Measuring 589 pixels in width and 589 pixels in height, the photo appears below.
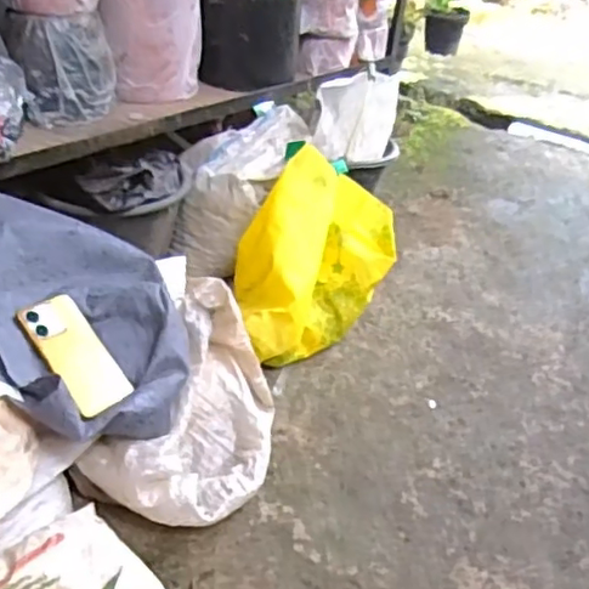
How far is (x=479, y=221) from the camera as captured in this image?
1.70 metres

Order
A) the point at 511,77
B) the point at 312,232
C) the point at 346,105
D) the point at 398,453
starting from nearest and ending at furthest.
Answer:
1. the point at 398,453
2. the point at 312,232
3. the point at 346,105
4. the point at 511,77

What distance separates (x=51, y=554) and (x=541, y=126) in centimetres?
205.4

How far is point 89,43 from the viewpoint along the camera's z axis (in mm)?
1115

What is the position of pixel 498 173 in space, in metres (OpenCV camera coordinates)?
(0.551, -0.328, 1.953)

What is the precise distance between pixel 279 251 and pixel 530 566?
0.57m

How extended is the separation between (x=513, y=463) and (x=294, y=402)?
333 mm

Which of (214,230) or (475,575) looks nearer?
(475,575)

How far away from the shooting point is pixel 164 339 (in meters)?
0.94

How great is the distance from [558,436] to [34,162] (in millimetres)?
884

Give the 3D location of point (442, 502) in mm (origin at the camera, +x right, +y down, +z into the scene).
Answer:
(201, 281, 986)

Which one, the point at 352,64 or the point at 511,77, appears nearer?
the point at 352,64

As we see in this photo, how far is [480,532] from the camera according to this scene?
0.95 metres

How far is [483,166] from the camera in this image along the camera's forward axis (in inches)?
78.45

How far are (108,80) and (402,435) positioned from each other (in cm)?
73.5

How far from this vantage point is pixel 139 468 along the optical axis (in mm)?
845

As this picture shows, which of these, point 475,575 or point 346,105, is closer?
point 475,575

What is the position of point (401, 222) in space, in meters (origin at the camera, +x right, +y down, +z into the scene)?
(0.247, -0.166, 1.671)

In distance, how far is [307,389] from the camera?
114.7 centimetres

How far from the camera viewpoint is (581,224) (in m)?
1.71

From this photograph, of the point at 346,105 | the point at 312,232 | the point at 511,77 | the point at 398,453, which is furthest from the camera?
the point at 511,77

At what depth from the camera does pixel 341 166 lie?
51.88 inches

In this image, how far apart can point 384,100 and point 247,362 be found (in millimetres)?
689
